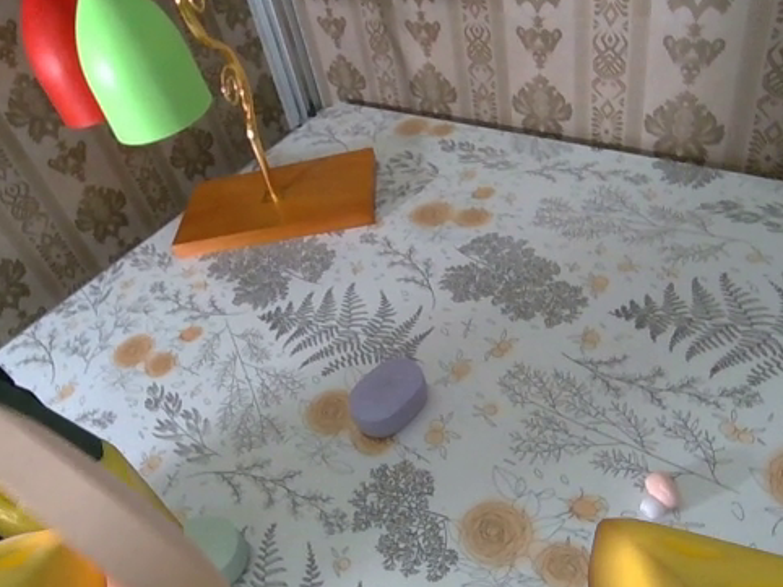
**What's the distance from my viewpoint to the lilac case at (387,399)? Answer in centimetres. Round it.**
approx. 43 cm

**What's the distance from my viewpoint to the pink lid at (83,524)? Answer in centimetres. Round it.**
approx. 8 cm

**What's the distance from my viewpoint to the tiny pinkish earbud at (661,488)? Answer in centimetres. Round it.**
approx. 35 cm

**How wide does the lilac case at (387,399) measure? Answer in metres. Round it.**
approx. 0.06 m

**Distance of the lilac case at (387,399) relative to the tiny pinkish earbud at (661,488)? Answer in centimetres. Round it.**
approx. 17 cm

